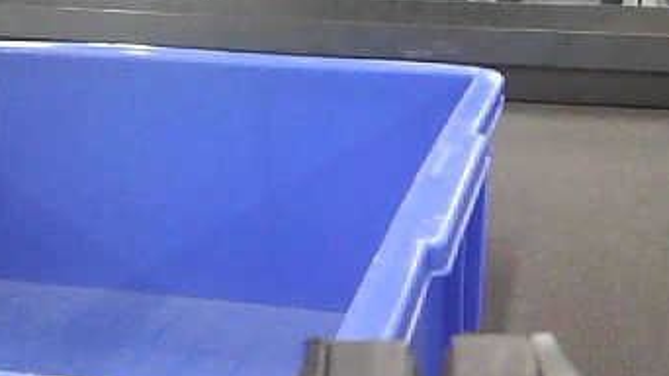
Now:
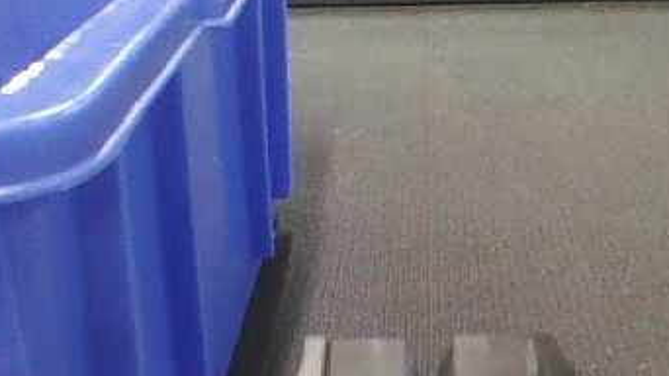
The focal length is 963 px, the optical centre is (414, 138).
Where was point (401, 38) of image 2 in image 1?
[587, 145]
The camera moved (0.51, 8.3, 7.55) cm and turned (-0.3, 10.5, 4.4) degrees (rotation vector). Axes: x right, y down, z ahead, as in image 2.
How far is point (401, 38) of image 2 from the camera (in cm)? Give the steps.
Same point in image 1: (587, 145)
Lens distortion: small
Corrected for the turn = (587, 145) rotated by (0.3, -10.5, -4.4) degrees = (409, 134)
Parallax in y = 134 - 38 = 96 px
Pixels from centre = 134 - 138 = -4 px
Depth = (focal length × move down - pixels from centre × move ahead) / parallax = (963 × 8.3 - (-4) × 7.55) / 96 = (7992.9 - (-30.2)) / 96 = 8023.1 / 96 = 83.6 cm
